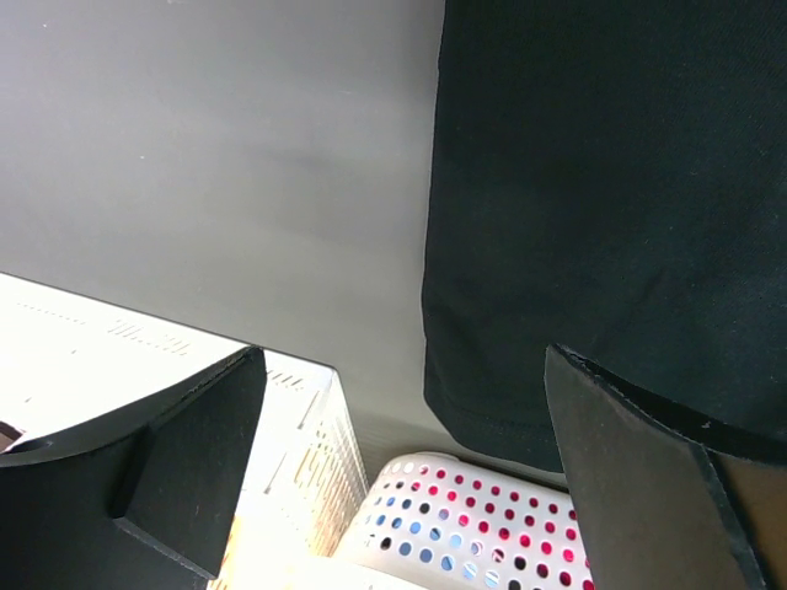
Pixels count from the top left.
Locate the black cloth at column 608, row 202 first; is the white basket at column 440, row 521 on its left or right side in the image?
Left.

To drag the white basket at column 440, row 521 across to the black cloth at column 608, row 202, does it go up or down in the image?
Up.

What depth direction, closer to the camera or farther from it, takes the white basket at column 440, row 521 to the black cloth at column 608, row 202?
Closer.

